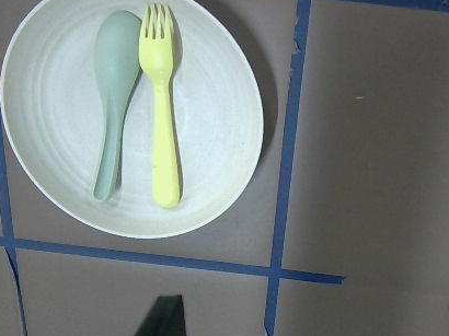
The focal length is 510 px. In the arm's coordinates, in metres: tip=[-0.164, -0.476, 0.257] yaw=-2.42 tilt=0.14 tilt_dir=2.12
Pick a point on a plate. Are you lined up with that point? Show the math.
Plate: at (50, 107)
Going straight down, the gripper lands at: (329, 121)
Gap right in the image ~ -0.218 m
Gap up in the image ~ 0.014 m
Image right, in the arm's axes = (cos(yaw), sin(yaw)) = (cos(-2.42), sin(-2.42)) = (-0.751, -0.661)
Image up, in the arm's axes = (-sin(yaw), cos(yaw)) = (0.661, -0.751)
Move = gap right * image right + gap up * image up = -0.218 * (-0.751, -0.661) + 0.014 * (0.661, -0.751) = (0.173, 0.134) m
Target = tip + move = (-0.164, -0.476) + (0.173, 0.134) = (0.009, -0.342) m
Distance to move = sqrt(0.173**2 + 0.134**2) = 0.219 m
Lined up (within 0.02 m)? 0.219 >= 0.02, so no
